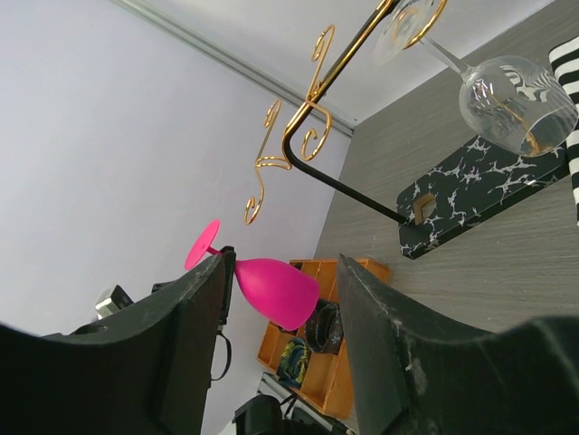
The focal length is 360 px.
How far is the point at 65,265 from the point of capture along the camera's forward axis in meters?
0.76

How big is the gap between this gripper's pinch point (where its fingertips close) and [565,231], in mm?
390

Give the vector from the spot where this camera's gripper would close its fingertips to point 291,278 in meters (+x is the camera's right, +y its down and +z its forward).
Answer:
(0.011, 0.058, 0.323)

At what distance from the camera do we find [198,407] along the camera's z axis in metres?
0.11

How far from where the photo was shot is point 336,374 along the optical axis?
0.57 metres

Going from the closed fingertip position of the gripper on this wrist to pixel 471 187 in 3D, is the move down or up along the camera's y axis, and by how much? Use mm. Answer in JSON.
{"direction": "up", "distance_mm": 67}

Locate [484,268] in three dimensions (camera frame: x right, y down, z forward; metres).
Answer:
(0.259, 0.061, 0.458)

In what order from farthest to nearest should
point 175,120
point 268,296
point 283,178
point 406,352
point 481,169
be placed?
point 283,178 → point 175,120 → point 481,169 → point 268,296 → point 406,352

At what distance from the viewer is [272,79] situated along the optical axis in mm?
973

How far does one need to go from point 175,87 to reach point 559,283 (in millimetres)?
871

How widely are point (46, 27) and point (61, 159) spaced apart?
1.009 feet

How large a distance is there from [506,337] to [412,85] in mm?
901

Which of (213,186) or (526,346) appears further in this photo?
(213,186)

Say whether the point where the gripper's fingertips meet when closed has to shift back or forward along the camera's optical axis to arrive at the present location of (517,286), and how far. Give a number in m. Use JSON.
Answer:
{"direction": "forward", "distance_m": 0.259}

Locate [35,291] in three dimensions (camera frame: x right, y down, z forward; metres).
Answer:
(-0.518, 0.145, 0.731)

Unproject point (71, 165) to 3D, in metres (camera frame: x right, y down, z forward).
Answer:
(-0.474, -0.125, 0.784)

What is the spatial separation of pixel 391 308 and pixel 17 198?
879 mm

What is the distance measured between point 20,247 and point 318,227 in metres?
0.70

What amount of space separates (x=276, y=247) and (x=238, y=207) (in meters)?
0.15

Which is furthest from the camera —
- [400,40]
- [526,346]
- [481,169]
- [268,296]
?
[481,169]

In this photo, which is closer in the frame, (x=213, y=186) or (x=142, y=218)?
(x=142, y=218)

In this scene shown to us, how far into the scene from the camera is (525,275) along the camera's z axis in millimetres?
407

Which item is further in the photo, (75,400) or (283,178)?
(283,178)

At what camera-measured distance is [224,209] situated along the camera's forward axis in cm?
90.2

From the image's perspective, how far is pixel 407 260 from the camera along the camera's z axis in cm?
59.8

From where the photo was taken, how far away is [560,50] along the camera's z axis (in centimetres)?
47.1

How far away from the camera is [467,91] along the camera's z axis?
31.2 cm
